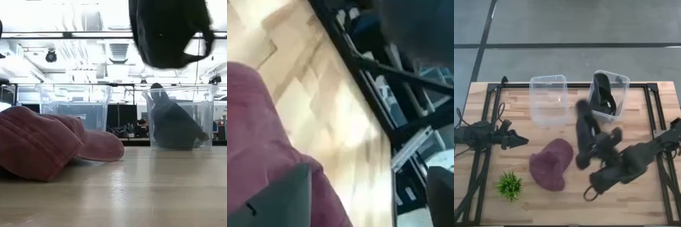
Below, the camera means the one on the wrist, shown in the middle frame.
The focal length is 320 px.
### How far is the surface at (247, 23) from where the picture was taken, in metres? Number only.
0.474

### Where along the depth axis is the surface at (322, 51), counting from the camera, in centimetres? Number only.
78.4

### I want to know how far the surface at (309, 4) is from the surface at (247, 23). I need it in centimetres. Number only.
42.9

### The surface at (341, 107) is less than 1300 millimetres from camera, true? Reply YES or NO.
YES.

